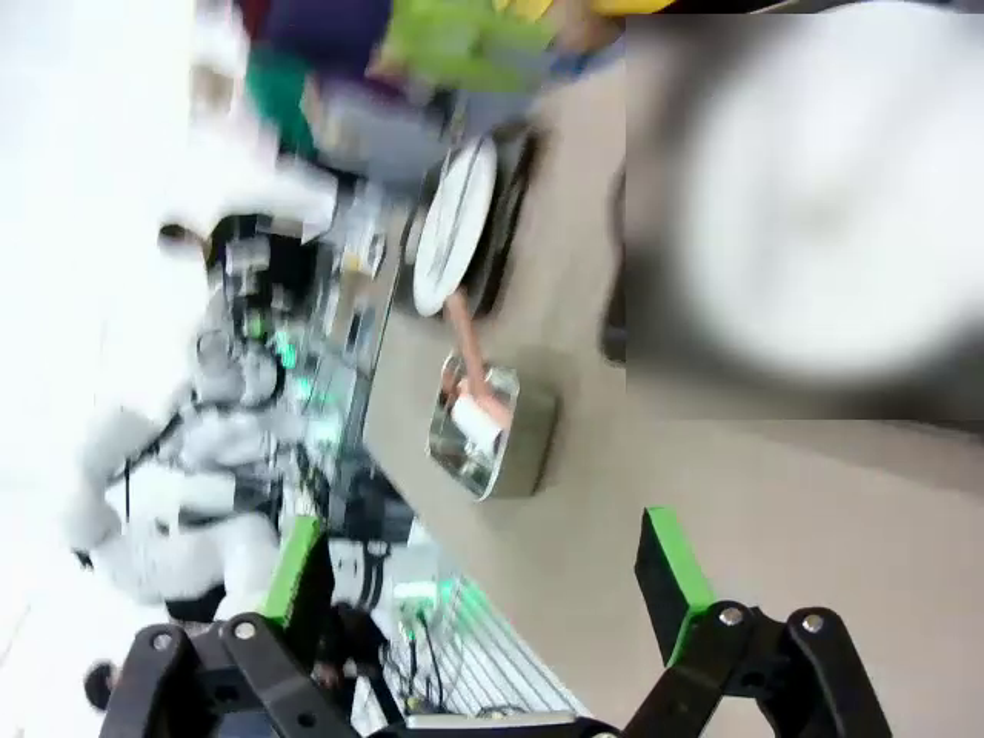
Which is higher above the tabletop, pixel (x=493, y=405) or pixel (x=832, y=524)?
pixel (x=493, y=405)
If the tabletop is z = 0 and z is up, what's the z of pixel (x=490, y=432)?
45 mm
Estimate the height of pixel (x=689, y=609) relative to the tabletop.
207 mm
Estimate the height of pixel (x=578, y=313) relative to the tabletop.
0 mm
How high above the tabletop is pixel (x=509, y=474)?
42 mm
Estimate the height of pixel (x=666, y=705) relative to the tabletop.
228 mm
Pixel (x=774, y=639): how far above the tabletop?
195 mm
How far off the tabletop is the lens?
298 mm
